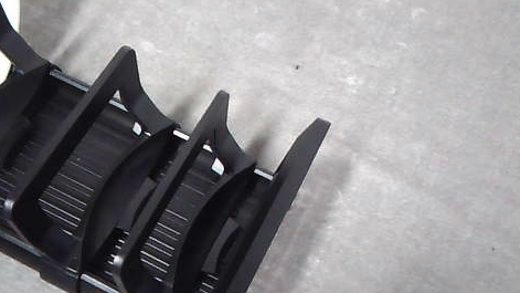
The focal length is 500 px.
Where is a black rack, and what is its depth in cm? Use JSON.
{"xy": [142, 216], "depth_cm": 21.3}
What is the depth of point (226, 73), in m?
0.345
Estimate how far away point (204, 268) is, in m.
0.271
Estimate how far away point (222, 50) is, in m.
0.353
